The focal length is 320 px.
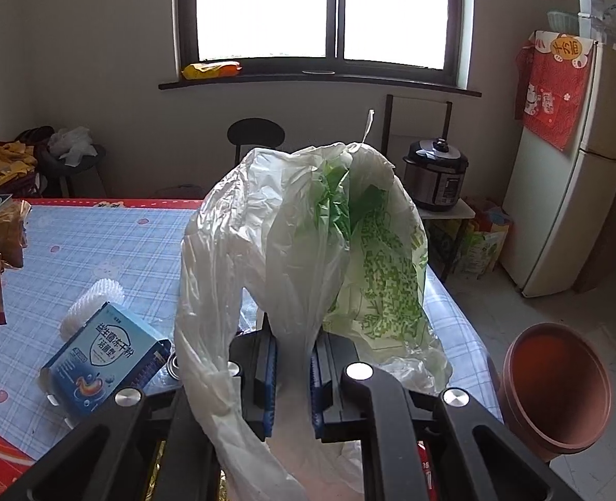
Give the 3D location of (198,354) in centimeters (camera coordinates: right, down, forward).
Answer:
(-2.6, 2.5, 7.1)

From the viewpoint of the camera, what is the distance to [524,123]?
1.302 meters

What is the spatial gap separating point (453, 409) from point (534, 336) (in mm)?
561

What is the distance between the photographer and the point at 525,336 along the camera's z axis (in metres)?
0.451

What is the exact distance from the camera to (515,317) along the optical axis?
1370mm

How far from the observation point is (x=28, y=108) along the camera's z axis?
3.318ft

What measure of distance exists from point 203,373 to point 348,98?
147.3 centimetres

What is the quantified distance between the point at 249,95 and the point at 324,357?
4.581 ft

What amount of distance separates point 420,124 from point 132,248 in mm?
1408

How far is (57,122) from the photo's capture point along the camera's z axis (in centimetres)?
114.6

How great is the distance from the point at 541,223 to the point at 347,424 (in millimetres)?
1711

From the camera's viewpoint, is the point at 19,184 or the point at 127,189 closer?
the point at 19,184

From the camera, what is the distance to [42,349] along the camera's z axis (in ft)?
1.148

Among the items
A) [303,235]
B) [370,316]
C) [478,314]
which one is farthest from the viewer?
[478,314]

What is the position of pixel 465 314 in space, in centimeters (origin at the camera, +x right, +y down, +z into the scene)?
(77.0, 32.0, 140.9)

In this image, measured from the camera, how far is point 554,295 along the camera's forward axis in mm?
1478

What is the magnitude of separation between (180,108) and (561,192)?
1809mm

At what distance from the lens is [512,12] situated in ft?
3.471

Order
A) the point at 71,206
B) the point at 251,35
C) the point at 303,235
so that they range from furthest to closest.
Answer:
the point at 251,35 > the point at 71,206 > the point at 303,235

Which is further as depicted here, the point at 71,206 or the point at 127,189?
the point at 127,189

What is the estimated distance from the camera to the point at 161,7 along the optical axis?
0.959m

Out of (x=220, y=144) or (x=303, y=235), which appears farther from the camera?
(x=220, y=144)

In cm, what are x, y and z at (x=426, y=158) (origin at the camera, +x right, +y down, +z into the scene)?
(48.2, -36.4, 119.3)
